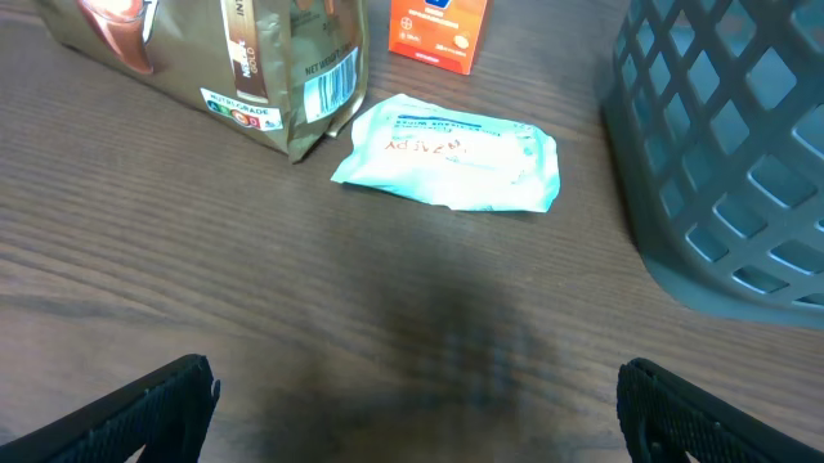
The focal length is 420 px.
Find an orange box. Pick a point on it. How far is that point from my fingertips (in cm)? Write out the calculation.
Where the fingertips would meet: at (411, 380), depth ≈ 9.5 cm
Orange box: at (435, 27), depth ≈ 30.2 cm
Forward = object depth − fingertip depth = 30.2 − 9.5 = 20.7 cm
Right of the fingertips ≈ 1.6 cm
Down from the fingertips ≈ -18.3 cm
Total distance = √(forward² + right² + down²) = √(20.7² + 1.6² + (-18.3)²) = 27.7 cm
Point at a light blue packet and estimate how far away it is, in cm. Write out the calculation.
Location: (465, 161)
Edges: (352, 134), (559, 183)
Size in the image = √((559 − 352)² + (183 − 134)²) = 213 px
Actual size ≈ 12.7 cm
Distance = focal length × actual size / size in the image = 420 × 12.7 / 213 = 25.0 cm
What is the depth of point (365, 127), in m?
0.257
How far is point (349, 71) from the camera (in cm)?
24.6
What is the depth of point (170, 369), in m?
0.084
